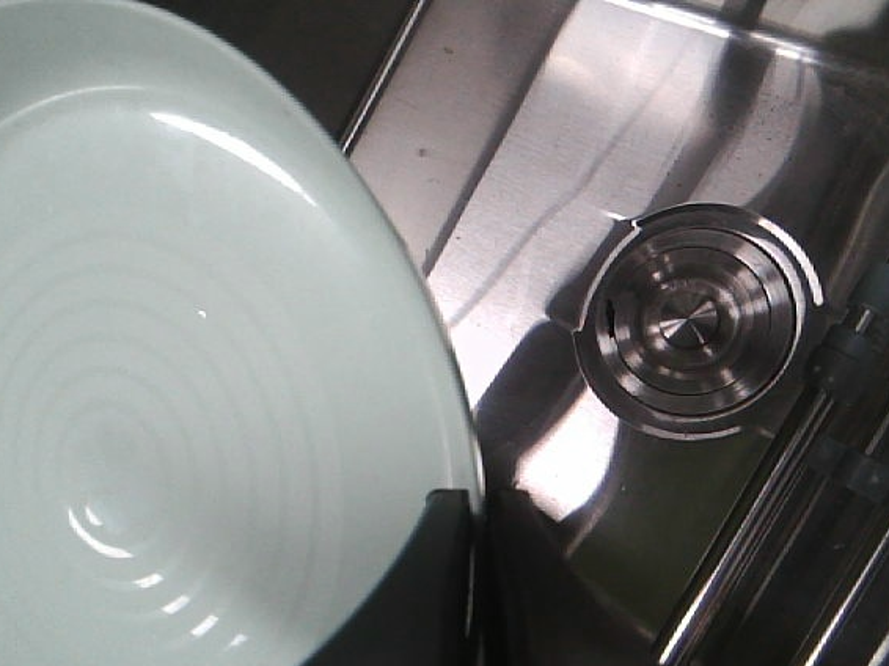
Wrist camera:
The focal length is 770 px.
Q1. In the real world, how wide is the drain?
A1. Roughly 117 mm.

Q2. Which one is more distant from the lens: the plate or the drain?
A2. The drain.

